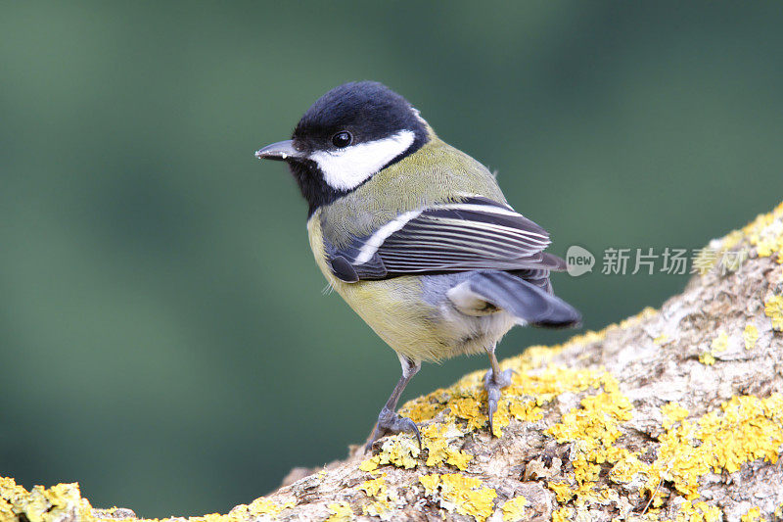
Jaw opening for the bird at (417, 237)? 4.9 cm
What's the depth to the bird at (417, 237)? 26.5 cm
